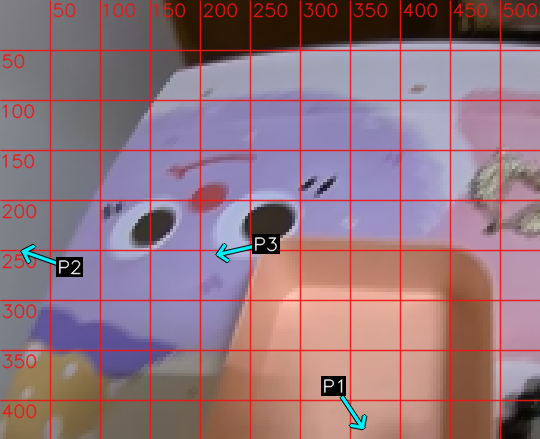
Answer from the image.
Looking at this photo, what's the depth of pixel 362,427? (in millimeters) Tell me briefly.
From the lens, pixel 362,427 is about 225 mm away.
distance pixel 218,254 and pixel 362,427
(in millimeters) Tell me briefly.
Going straight from pixel 218,254 to pixel 362,427 covers 170 mm.
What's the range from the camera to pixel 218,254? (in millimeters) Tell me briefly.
Pixel 218,254 appears at a camera distance of 348 mm.
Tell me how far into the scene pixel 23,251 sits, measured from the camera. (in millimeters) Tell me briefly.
Pixel 23,251 lies at roughly 902 mm from the camera.
